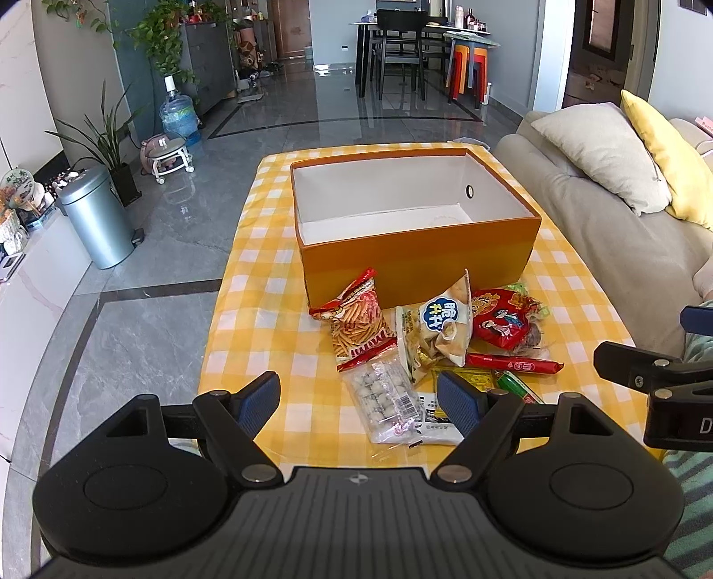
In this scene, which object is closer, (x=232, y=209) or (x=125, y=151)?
(x=232, y=209)

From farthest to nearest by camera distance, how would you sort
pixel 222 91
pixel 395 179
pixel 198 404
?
1. pixel 222 91
2. pixel 395 179
3. pixel 198 404

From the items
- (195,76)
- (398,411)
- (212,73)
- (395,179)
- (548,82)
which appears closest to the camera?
(398,411)

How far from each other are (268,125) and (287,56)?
3726mm

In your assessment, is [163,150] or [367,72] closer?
[163,150]

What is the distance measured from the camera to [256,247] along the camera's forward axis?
51.0 centimetres

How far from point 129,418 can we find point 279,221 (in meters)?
0.519

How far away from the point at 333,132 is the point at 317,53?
9.760 ft

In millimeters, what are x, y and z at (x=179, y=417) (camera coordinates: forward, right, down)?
(83, -52, 35)

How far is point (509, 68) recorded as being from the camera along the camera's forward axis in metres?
2.047

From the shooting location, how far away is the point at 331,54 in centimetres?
374.6

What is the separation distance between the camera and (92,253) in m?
1.080

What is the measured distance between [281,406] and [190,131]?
2.418m

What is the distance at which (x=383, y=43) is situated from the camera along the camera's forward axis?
7.661 feet

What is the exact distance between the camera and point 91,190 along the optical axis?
2.998 feet

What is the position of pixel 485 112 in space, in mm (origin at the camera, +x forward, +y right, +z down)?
(2376, 1074, -1585)

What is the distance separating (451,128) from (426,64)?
2904 mm

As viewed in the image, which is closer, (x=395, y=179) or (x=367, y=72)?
(x=395, y=179)

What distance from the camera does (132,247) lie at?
1.204 m

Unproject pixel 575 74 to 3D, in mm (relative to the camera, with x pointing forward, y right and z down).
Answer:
(2194, 2136, -2209)

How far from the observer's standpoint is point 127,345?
0.874 m

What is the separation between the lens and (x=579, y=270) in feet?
1.505

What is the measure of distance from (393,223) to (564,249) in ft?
1.002
